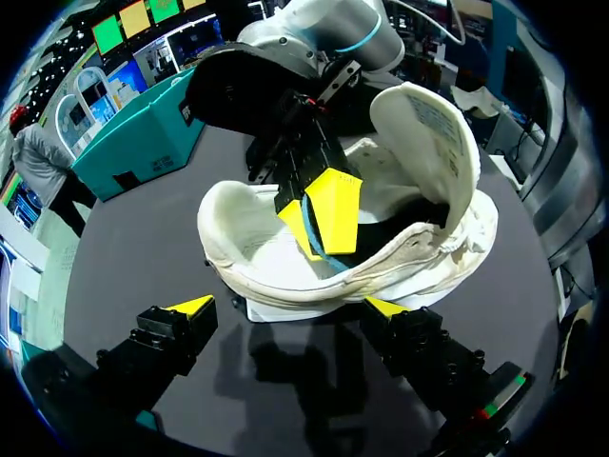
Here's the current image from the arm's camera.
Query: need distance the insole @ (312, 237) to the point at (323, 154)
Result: ~43 millimeters
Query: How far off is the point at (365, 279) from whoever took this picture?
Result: ~100 millimeters
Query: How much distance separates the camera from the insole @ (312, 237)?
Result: ~102 millimeters
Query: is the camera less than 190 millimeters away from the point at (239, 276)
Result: yes
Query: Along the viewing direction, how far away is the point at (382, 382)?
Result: ~128 millimeters
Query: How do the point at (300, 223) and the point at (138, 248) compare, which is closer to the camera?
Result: the point at (300, 223)
